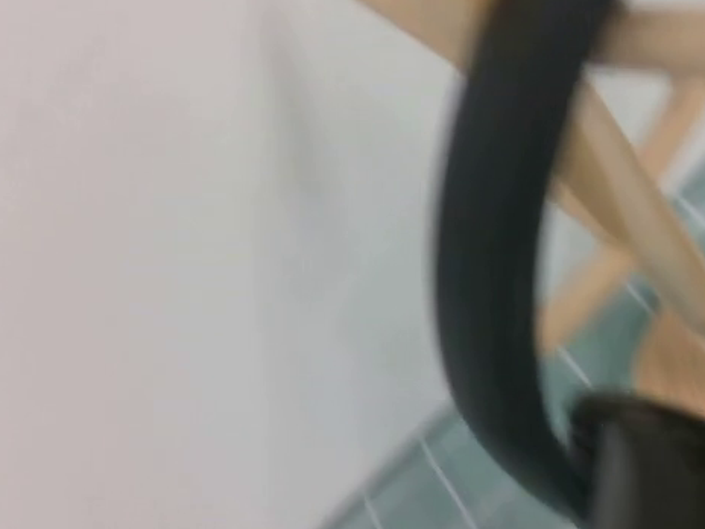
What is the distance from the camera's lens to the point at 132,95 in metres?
0.305

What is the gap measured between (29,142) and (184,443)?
0.157 metres

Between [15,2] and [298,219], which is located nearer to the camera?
[15,2]

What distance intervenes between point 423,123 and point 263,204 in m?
0.075

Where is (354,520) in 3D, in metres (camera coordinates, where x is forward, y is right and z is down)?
(0.606, 0.002, 0.169)

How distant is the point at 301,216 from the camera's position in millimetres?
368

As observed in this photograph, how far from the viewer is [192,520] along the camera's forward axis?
43.0cm

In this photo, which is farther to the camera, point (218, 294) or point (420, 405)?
point (420, 405)

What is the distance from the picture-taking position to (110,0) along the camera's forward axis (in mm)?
286

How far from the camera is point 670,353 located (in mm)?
490

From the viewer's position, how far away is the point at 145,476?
39.8cm

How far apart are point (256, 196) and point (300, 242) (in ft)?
0.108

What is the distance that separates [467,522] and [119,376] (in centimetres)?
27.2

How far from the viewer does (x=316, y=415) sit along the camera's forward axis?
439mm

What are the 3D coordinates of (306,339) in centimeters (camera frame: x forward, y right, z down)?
(40.7, -2.0, 3.3)

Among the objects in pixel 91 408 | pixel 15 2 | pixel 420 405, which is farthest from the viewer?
pixel 420 405

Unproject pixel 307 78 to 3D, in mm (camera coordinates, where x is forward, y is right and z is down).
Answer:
(336, -16, -67)

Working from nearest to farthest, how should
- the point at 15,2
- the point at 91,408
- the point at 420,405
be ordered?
the point at 15,2 → the point at 91,408 → the point at 420,405

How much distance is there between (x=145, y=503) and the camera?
40.7 centimetres

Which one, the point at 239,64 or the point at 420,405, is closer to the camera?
the point at 239,64

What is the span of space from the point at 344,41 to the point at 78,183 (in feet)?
0.345

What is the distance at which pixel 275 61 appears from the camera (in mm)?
325

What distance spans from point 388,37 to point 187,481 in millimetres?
211
